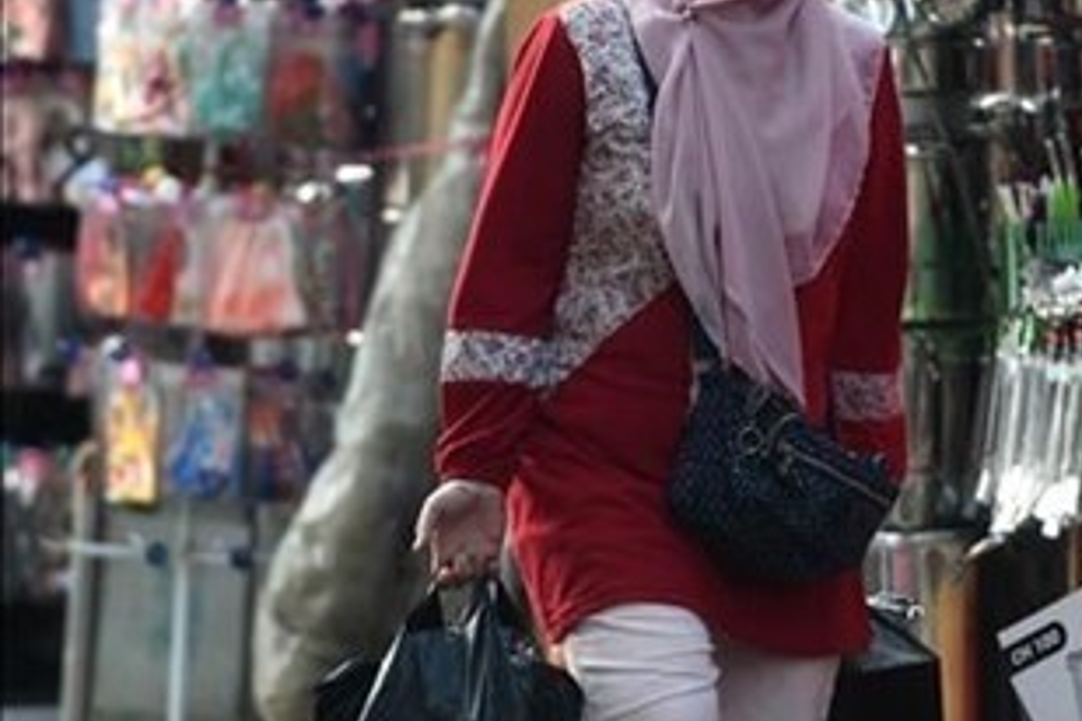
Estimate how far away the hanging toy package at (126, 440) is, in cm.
2442.2
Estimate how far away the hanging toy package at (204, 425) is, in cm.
2420.3
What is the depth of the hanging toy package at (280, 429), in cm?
2432.8
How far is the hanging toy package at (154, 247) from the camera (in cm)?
2431.2
